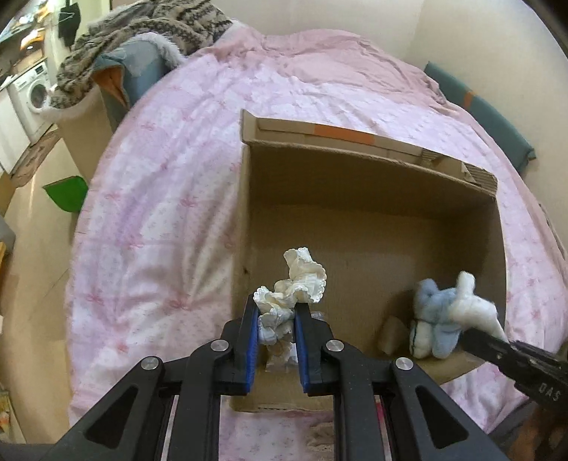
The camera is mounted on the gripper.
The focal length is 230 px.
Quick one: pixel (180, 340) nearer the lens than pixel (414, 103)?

yes

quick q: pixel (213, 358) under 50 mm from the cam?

no

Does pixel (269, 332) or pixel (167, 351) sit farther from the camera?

pixel (167, 351)

